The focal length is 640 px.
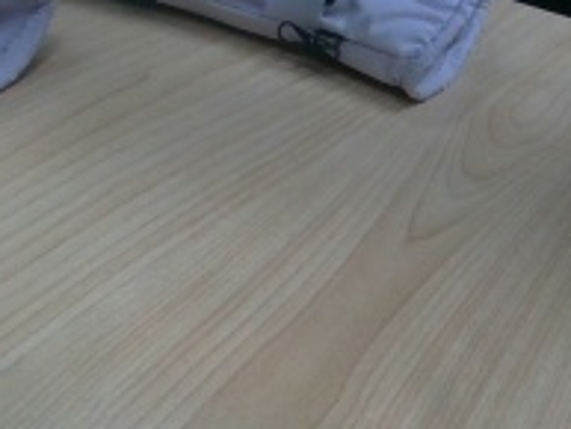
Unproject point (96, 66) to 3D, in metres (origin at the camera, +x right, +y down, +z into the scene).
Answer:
(-0.081, -0.063, 0.268)

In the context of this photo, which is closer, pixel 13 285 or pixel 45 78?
pixel 13 285

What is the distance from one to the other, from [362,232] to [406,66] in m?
0.089

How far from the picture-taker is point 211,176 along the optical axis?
21.8cm

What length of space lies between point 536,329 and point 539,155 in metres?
0.097

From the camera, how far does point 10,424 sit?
0.133 metres

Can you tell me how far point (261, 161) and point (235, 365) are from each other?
0.303 feet

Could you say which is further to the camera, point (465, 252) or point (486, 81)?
point (486, 81)

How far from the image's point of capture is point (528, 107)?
0.947 ft

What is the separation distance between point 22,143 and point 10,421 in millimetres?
113

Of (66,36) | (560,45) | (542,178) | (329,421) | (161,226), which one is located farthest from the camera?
(560,45)

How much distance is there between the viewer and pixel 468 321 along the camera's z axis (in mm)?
183

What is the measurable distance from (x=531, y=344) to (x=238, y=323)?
0.079 m

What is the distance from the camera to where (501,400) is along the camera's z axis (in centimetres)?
16.2

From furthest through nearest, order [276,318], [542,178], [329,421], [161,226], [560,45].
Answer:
[560,45]
[542,178]
[161,226]
[276,318]
[329,421]

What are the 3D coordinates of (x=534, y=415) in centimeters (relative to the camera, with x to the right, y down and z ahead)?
(5.9, 4.9, 16.1)

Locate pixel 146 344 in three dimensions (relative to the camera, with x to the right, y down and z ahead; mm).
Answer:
(-35, 33, 157)

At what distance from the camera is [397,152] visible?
0.813 ft

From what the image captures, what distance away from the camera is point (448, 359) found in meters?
0.170

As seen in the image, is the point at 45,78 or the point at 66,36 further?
the point at 66,36

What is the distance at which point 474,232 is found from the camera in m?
0.215

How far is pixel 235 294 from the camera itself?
0.176 m

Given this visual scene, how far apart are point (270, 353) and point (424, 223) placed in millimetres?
78
